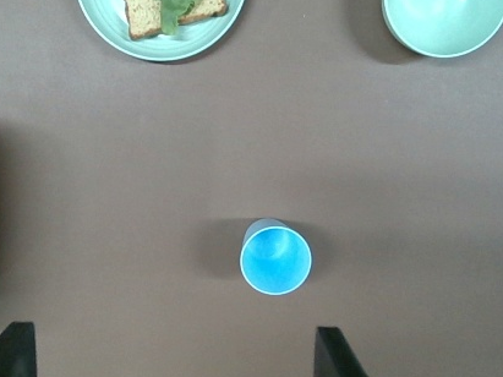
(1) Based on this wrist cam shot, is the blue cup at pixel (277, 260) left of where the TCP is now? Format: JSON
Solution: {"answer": false}
